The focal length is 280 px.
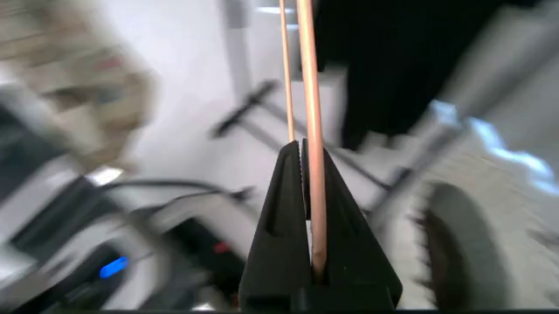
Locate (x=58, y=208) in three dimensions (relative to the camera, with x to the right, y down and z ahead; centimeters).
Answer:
(-30.8, 7.2, 39.1)

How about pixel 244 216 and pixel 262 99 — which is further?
pixel 262 99

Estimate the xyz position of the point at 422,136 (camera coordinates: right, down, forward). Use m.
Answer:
(0.627, -0.089, 1.218)

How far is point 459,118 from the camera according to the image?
48.85 inches

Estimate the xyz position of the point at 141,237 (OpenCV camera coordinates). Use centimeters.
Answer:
(-20.3, 12.0, 41.7)

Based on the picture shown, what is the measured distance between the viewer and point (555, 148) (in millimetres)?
1083

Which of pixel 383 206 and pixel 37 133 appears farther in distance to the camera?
pixel 383 206

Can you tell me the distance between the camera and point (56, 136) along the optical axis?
43.0 cm

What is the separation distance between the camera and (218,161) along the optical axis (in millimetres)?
1164

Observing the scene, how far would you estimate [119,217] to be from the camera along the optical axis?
40.4 cm

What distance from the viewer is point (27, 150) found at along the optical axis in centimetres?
41.9

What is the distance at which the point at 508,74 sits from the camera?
3.265 ft

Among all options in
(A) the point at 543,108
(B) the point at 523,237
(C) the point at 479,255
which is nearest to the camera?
(B) the point at 523,237

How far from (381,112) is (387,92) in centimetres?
6.8

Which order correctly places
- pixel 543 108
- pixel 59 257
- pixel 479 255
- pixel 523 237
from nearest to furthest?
pixel 59 257, pixel 523 237, pixel 479 255, pixel 543 108

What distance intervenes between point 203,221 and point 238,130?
1.656ft

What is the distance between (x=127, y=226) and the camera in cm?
40.7

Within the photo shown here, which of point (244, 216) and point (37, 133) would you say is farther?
point (244, 216)

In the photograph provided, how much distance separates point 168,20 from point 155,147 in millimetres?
750

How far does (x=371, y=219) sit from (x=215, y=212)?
59.3 cm

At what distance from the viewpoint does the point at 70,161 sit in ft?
1.342

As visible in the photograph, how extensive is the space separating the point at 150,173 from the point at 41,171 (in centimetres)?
73.9

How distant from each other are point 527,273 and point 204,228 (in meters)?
0.836
